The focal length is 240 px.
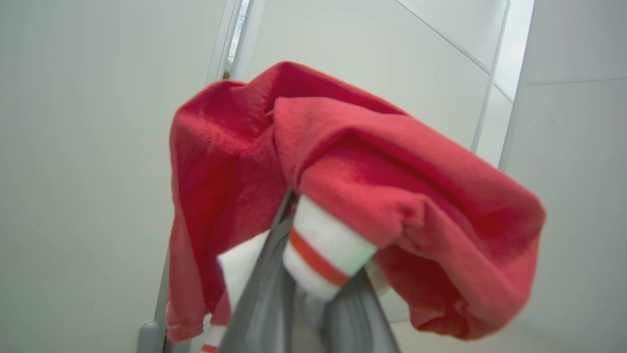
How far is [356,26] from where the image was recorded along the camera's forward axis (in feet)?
2.194

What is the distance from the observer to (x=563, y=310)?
2.162ft

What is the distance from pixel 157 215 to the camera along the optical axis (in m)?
0.515

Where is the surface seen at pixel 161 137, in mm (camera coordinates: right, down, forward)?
(-311, -79, 492)

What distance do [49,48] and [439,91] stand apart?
1.081m

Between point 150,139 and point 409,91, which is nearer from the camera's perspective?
point 150,139

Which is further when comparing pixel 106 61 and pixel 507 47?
pixel 507 47

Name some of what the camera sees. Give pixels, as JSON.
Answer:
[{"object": "striped white cuff", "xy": [336, 237]}]

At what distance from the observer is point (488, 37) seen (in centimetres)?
96.8

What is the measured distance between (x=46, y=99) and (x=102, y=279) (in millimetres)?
362

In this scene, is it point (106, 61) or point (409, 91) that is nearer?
point (106, 61)

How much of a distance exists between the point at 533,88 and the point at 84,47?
1.193 meters

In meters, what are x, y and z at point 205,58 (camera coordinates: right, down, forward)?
(-0.227, -0.252, 0.505)

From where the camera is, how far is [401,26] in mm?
749

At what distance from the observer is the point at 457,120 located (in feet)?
3.287

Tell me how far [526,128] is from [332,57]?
69.0cm

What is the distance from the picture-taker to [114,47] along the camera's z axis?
424 millimetres

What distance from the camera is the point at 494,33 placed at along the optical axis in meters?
0.980
